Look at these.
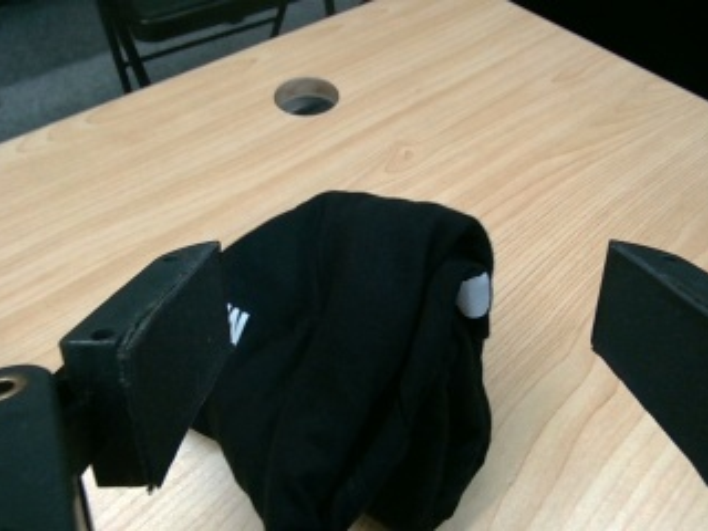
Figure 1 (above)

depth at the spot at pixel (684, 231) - 0.291 metres.
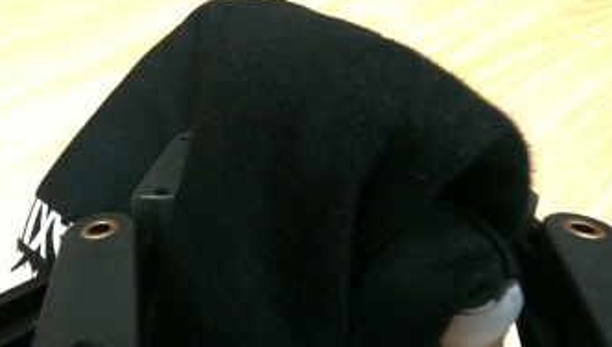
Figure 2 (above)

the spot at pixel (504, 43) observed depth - 0.275 metres.
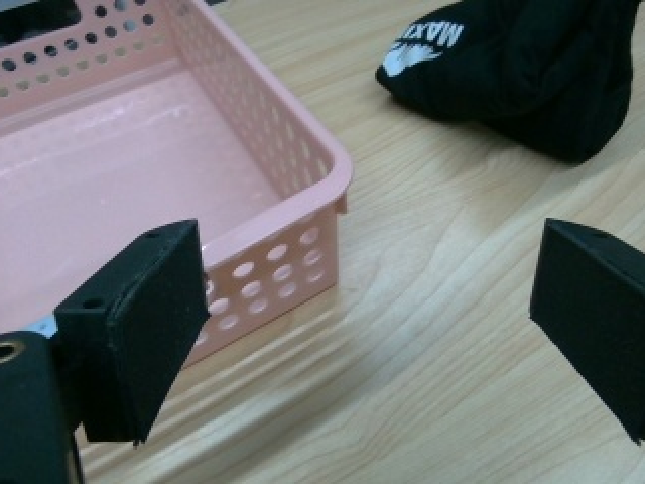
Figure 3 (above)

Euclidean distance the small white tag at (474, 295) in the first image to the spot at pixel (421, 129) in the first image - 0.222 metres.
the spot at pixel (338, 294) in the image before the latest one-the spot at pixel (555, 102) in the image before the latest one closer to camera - The spot at pixel (338, 294) in the image before the latest one.
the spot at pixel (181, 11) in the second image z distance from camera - 0.251 metres.
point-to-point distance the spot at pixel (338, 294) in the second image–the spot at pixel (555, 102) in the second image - 0.256 metres.
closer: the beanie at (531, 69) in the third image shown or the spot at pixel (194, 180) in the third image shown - The beanie at (531, 69) in the third image shown.
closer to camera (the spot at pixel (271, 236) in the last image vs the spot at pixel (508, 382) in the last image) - The spot at pixel (271, 236) in the last image.
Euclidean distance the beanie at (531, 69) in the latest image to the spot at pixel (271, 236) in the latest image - 0.161 metres.
